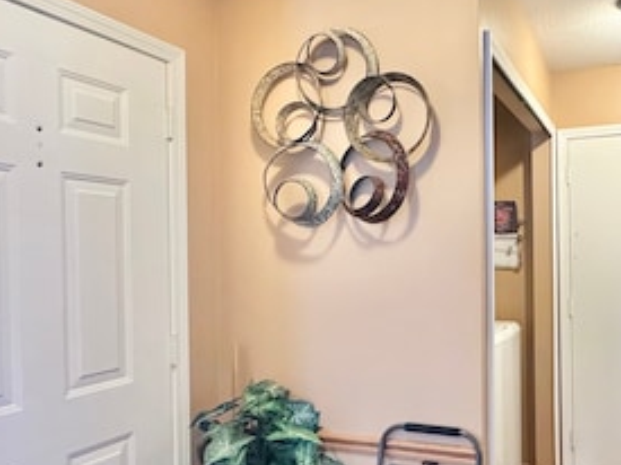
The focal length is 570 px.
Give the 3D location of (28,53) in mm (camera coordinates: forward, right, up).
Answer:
(1861, -746, 496)

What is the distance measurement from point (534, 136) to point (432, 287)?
6.22 ft

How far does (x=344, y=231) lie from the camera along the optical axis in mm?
2112

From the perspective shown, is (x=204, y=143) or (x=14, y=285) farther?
(x=204, y=143)

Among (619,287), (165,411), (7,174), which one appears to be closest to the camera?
(7,174)

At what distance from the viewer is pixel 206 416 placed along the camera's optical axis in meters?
2.17

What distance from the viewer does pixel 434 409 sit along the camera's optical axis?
1900 mm

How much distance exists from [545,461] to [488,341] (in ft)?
6.06

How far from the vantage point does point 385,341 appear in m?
2.01

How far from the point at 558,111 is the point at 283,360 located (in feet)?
7.69

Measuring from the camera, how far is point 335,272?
213 centimetres

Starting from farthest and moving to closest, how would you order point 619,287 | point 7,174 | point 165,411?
1. point 619,287
2. point 165,411
3. point 7,174

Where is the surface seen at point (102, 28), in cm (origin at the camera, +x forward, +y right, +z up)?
(205, -61, 64)

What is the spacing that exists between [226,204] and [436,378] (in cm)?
109

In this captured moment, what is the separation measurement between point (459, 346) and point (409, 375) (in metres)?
0.21

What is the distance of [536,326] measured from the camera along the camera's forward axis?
3.30 meters

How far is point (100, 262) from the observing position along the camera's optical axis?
203 cm

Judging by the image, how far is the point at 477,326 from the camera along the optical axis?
5.98ft

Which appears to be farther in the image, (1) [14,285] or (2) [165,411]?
(2) [165,411]

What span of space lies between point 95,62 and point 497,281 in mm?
2428

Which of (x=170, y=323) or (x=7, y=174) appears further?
(x=170, y=323)

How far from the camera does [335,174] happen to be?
6.85 feet

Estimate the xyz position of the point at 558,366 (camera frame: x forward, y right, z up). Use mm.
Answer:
(3225, 1535, -827)
